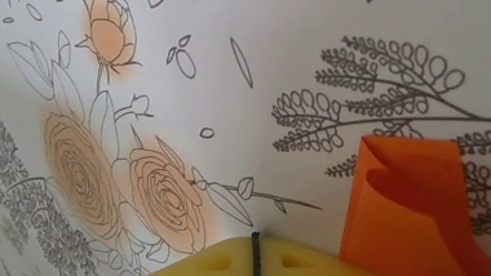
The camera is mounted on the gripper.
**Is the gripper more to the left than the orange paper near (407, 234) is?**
yep

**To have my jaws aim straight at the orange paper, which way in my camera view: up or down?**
up

